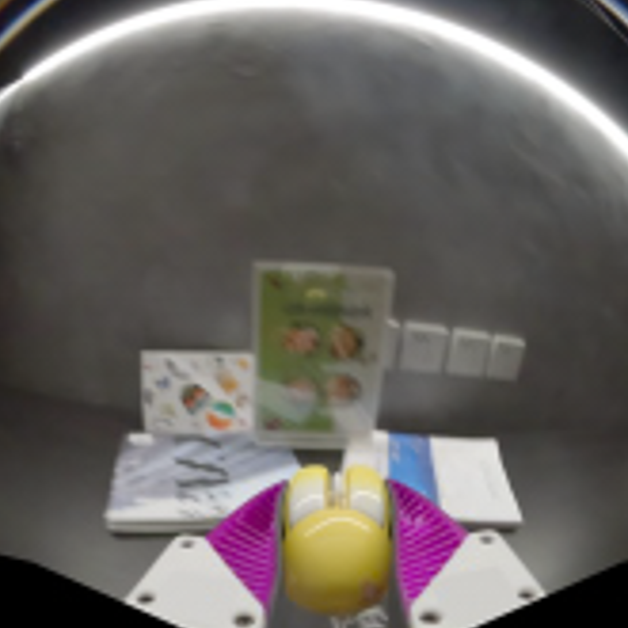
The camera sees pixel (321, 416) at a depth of 56 cm.
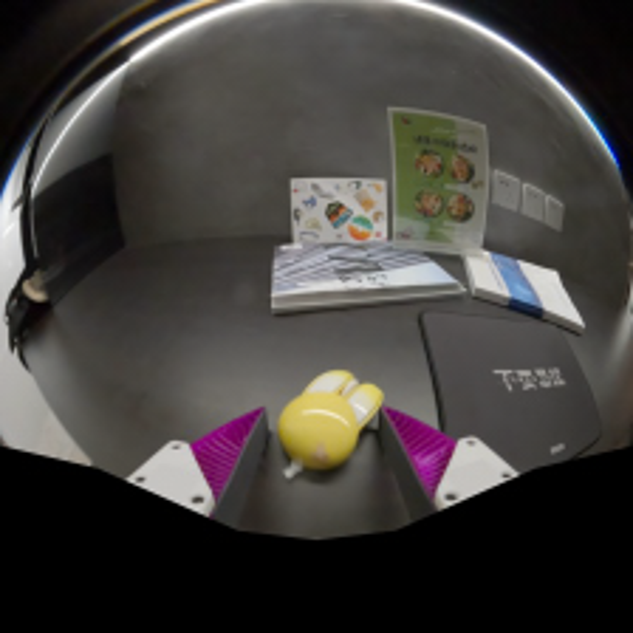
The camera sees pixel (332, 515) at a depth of 13 cm.
